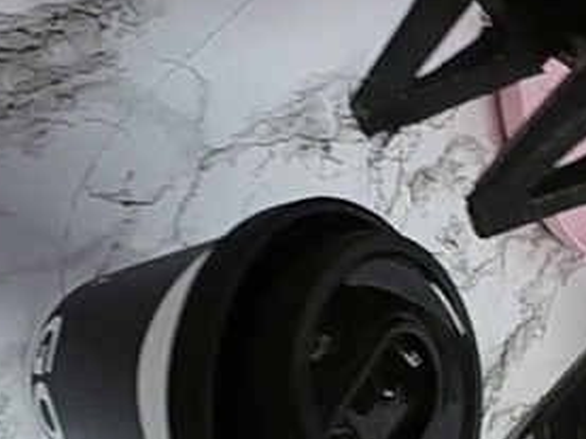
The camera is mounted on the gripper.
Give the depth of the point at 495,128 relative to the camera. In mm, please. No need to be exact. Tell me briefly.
Close to 431 mm.
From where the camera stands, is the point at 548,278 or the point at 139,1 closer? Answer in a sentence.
The point at 139,1 is closer.
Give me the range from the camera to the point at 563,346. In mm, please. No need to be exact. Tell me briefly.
Approximately 468 mm.
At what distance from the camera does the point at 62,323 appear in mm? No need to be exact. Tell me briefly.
Looks like 200 mm.
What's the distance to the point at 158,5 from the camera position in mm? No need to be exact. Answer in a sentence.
I'd estimate 267 mm.
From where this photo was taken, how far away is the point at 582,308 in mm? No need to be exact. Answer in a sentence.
Its depth is about 494 mm.
